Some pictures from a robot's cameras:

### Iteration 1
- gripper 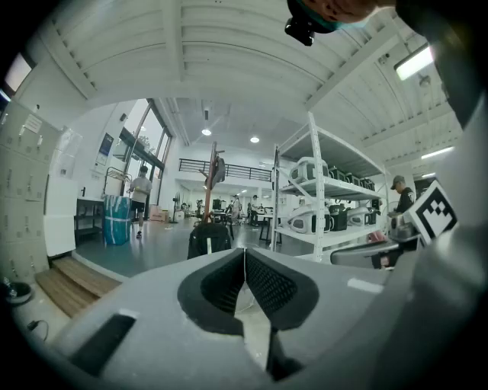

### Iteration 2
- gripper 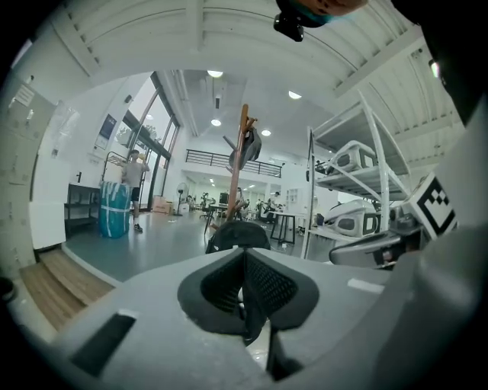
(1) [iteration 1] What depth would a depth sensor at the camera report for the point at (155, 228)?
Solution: Around 301.2 centimeters.
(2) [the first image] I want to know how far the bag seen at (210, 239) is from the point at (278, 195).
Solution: Around 82.9 centimeters.
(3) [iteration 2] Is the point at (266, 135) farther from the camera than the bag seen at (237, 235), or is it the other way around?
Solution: The point at (266, 135).
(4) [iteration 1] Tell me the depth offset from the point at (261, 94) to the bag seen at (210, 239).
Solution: Around -57.8 centimeters.
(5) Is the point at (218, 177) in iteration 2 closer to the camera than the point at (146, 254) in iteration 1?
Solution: No.
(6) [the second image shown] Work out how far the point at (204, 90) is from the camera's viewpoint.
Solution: Around 341.1 centimeters.
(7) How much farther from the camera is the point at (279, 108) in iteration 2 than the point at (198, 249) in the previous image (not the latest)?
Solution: 337.5 centimeters.
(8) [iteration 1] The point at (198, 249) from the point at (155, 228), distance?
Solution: Around 357.3 centimeters.
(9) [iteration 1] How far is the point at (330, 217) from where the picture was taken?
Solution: Around 92.0 centimeters.
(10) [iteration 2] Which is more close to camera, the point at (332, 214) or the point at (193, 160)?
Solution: The point at (332, 214).
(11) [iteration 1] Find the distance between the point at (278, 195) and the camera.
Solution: Around 122.0 centimeters.
